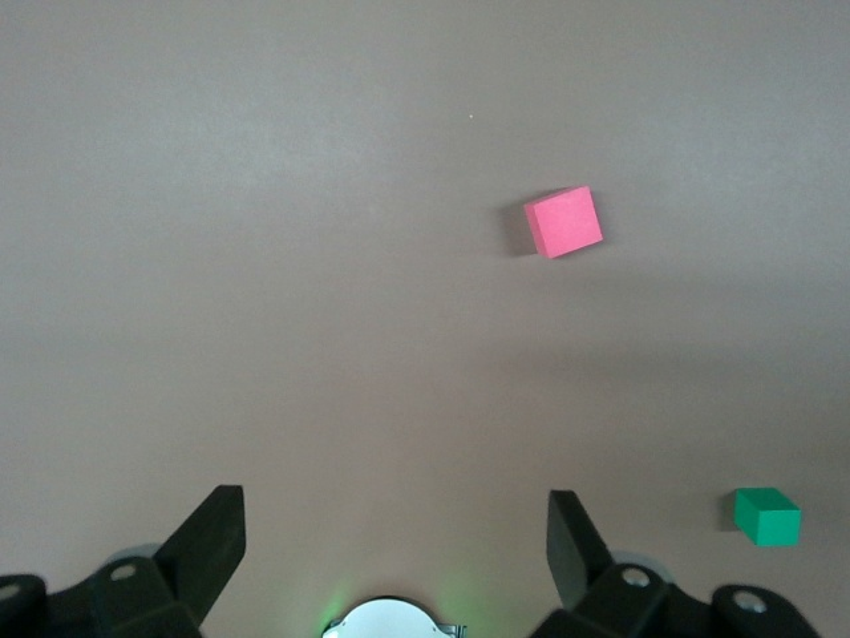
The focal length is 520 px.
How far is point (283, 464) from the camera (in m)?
0.671
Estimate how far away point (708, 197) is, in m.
0.582
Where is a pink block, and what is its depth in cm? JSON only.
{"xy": [562, 218], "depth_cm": 53.3}
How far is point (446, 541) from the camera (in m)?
0.693
